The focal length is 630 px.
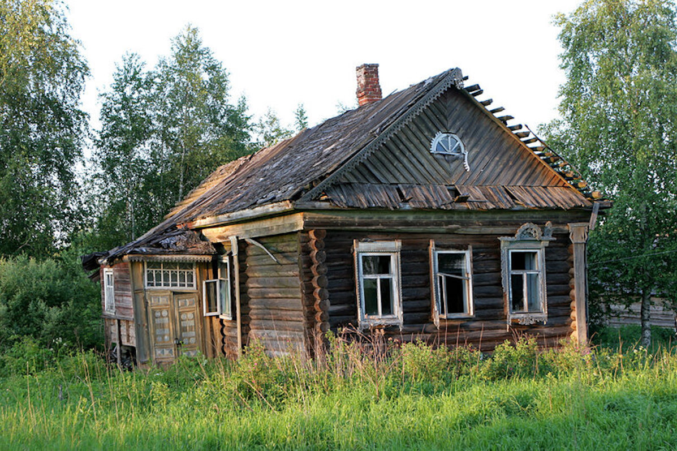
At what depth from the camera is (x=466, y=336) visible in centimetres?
1234

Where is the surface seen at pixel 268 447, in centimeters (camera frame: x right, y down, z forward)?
(-70, 222, 635)

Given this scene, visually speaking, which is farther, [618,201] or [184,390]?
[618,201]

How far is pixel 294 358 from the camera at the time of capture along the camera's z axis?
9.12m

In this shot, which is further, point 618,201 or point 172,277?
point 618,201

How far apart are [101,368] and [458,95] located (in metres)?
9.13

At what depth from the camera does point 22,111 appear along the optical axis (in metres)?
22.5

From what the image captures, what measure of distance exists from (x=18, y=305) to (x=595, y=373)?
1288 cm

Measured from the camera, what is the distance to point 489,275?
1269 cm

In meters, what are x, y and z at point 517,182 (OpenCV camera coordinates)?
(3.82, -0.92, 13.55)

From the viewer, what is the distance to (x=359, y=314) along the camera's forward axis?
11250 mm

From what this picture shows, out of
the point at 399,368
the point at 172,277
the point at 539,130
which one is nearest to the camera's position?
the point at 399,368

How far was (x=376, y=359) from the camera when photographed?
32.3ft

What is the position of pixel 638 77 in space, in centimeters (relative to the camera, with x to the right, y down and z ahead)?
(884, -436, 1869)

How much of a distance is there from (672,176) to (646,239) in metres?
1.95

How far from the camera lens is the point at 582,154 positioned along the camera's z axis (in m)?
20.1

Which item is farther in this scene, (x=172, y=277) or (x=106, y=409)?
(x=172, y=277)

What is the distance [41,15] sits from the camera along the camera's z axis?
885 inches

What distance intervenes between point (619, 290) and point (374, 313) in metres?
11.0

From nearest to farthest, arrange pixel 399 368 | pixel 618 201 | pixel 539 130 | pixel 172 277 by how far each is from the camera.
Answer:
1. pixel 399 368
2. pixel 172 277
3. pixel 618 201
4. pixel 539 130

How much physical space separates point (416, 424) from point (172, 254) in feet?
26.1

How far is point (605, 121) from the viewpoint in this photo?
63.5 feet

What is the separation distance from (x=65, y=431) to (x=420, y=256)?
7142mm
